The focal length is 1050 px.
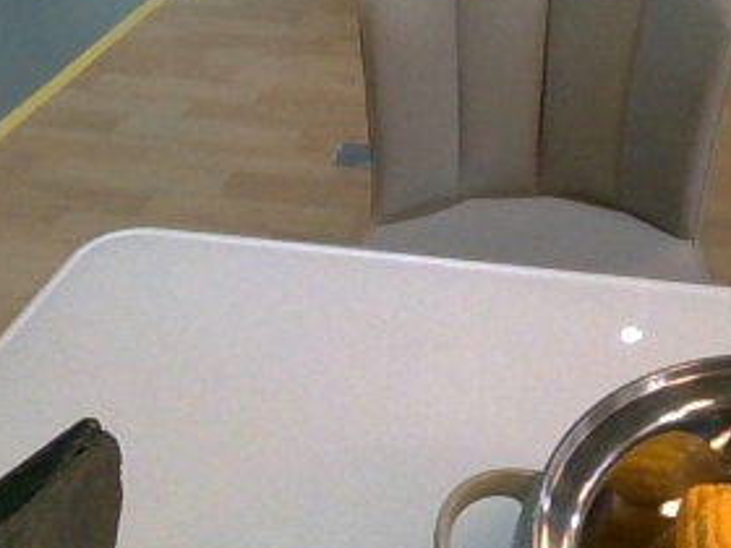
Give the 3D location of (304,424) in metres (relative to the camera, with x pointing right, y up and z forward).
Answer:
(-0.037, -0.093, 0.661)

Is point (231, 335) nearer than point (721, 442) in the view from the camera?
No

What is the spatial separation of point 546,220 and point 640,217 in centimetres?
13.1

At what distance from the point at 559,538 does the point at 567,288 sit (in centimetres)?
40.0

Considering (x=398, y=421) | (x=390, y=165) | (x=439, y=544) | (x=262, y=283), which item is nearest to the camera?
(x=439, y=544)

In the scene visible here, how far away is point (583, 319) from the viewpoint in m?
0.740

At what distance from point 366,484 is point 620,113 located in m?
0.921

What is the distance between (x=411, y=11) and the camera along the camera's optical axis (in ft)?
4.379

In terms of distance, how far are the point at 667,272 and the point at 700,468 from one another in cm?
89.5

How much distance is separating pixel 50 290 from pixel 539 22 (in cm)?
83.6

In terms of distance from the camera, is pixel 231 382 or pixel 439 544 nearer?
pixel 439 544

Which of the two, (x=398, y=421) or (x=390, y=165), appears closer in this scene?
(x=398, y=421)

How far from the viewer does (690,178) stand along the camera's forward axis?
1339mm

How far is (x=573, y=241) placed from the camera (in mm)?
1386

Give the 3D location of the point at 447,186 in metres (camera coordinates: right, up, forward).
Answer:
(0.119, 0.125, 1.484)

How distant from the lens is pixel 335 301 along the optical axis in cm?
76.9

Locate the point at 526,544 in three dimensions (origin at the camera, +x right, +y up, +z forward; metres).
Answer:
(0.061, -0.101, 0.390)

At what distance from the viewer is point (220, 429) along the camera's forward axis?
25.94 inches

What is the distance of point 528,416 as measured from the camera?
0.659 m

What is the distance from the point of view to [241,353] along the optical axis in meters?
0.721

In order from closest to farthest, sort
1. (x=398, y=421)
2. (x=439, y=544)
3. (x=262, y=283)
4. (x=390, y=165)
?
(x=439, y=544), (x=398, y=421), (x=262, y=283), (x=390, y=165)

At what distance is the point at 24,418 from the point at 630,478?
0.402 meters

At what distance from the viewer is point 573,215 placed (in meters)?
1.439
